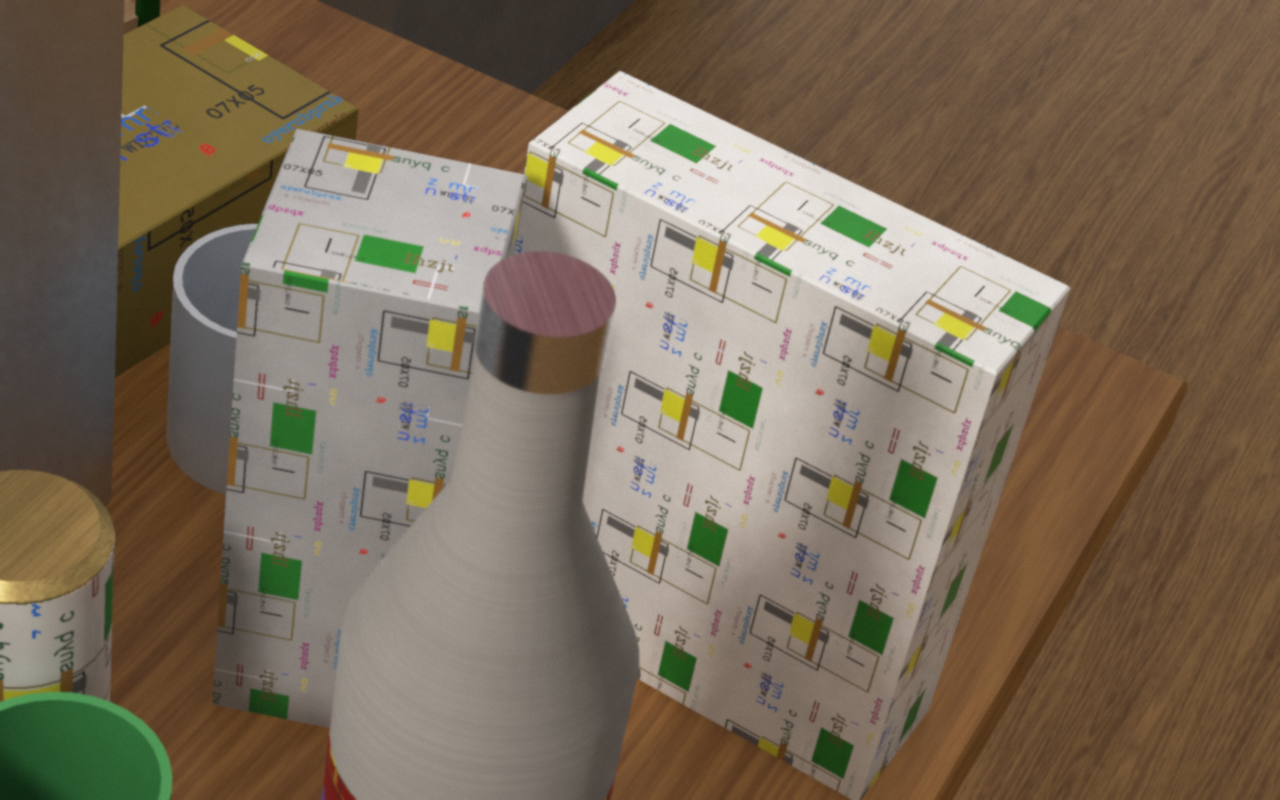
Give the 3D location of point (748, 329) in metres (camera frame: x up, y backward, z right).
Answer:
(0.022, -0.794, 0.033)

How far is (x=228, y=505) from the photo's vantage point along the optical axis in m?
0.81

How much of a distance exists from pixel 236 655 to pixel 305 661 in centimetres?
2.3

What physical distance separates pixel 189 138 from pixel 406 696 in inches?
16.66

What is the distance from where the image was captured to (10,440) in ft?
2.64

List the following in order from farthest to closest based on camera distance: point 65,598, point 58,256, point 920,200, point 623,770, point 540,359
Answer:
point 920,200, point 623,770, point 58,256, point 65,598, point 540,359

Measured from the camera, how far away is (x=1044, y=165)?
2.79m

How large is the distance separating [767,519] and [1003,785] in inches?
52.64

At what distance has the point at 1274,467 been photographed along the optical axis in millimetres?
2472

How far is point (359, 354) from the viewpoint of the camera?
760mm

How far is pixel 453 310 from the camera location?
74.5 centimetres

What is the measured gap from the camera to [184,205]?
3.161ft

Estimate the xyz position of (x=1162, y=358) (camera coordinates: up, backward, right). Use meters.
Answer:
(0.041, -2.573, 0.519)

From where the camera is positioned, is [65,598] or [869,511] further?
[869,511]

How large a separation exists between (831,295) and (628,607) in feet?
0.55

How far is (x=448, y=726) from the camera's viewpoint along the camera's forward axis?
0.62m

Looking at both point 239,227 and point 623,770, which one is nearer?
point 623,770
